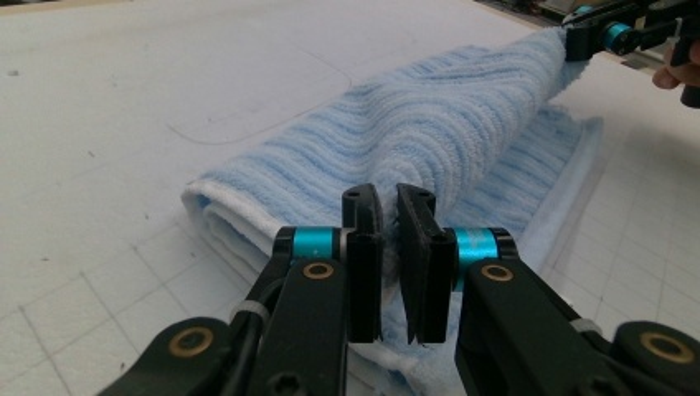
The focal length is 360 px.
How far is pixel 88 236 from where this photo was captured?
5.98 inches

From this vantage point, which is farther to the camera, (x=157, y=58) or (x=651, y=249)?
(x=157, y=58)

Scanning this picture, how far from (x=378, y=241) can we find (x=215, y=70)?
0.24 meters

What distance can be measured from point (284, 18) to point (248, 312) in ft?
1.19

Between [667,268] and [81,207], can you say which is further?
[667,268]

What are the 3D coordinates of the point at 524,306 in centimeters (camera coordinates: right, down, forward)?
(3.0, 1.8, 6.1)

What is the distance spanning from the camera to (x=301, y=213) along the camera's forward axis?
0.16m

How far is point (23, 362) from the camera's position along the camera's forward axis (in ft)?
0.38

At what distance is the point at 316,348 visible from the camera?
5.1 centimetres

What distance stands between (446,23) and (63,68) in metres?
0.39

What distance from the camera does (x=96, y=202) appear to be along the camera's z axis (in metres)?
0.17

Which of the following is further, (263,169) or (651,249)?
(651,249)

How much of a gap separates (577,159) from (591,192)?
3.2cm

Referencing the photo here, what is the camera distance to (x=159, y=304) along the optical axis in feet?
0.45

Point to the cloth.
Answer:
(461, 124)

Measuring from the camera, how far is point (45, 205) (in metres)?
0.16

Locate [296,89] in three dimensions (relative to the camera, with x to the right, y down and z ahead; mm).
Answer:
(-40, -80, 265)

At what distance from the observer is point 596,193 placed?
0.770 ft
